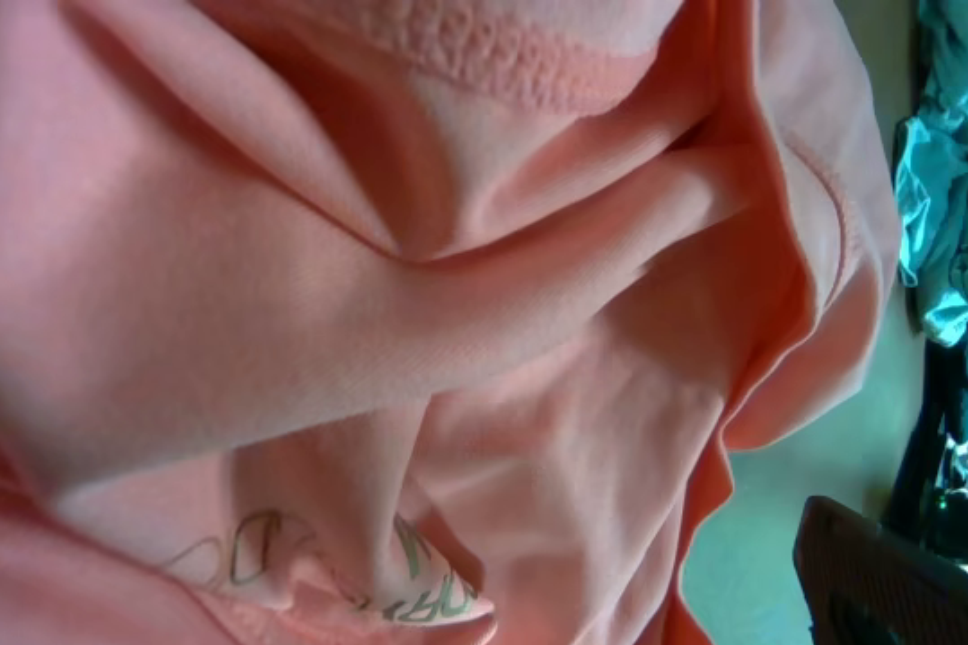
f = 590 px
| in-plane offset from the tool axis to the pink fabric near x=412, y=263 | 1.6 centimetres left and 4.0 centimetres up. |
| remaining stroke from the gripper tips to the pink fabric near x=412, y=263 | 1.7 centimetres. |
